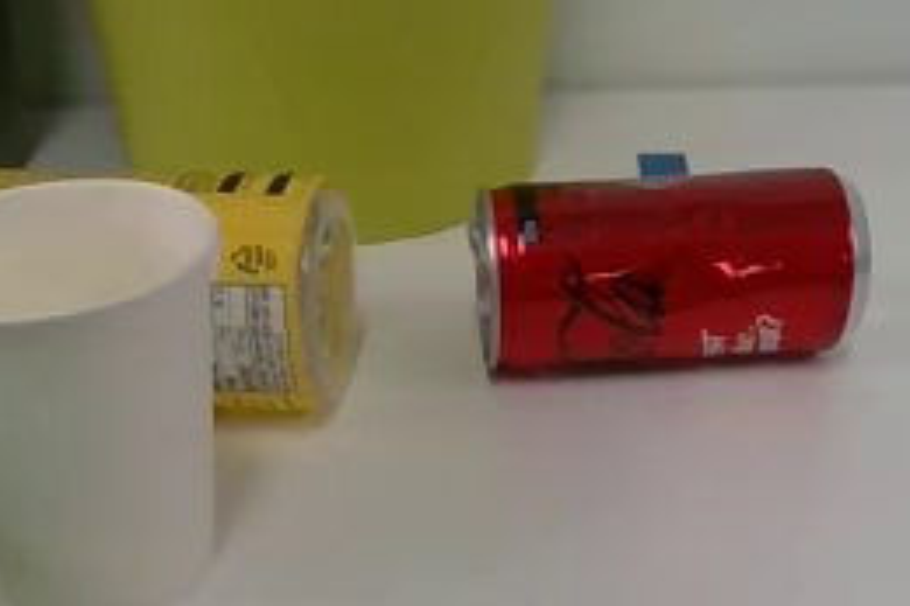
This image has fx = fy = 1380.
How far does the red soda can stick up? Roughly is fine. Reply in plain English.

I'd say 51 millimeters.

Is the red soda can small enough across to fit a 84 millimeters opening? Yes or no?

yes

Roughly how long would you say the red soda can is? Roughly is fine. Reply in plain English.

I'd put the red soda can at 107 millimeters.

